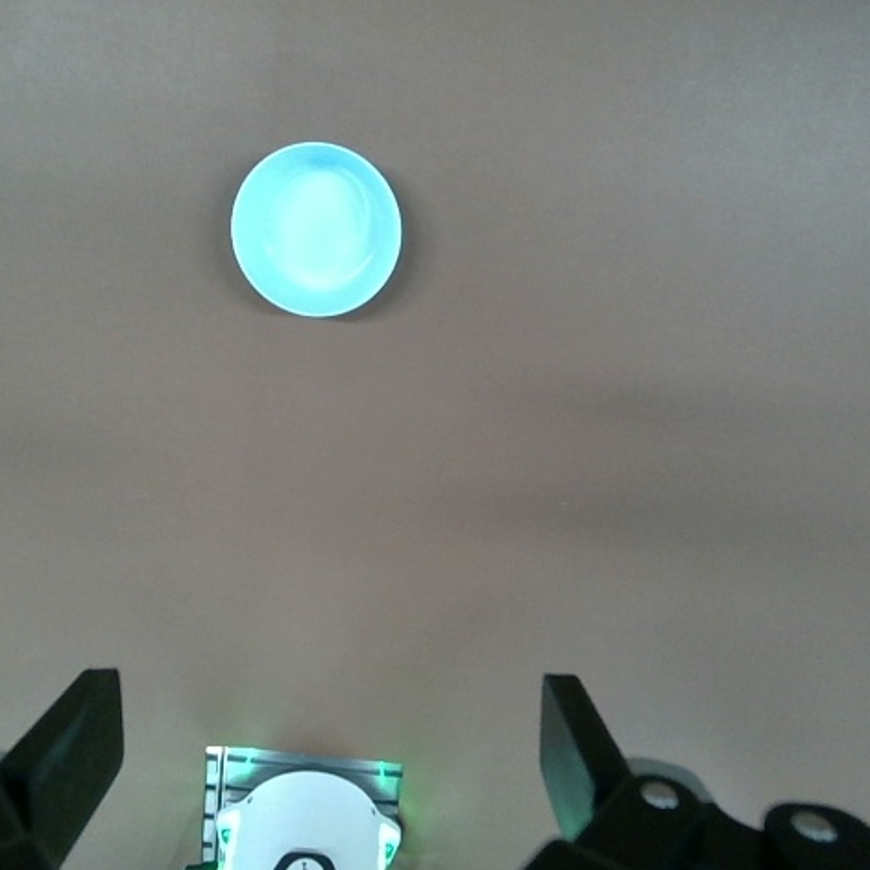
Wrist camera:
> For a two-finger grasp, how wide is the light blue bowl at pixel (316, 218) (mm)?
Probably around 121 mm.
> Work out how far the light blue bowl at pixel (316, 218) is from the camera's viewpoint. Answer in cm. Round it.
Roughly 54 cm from the viewpoint.
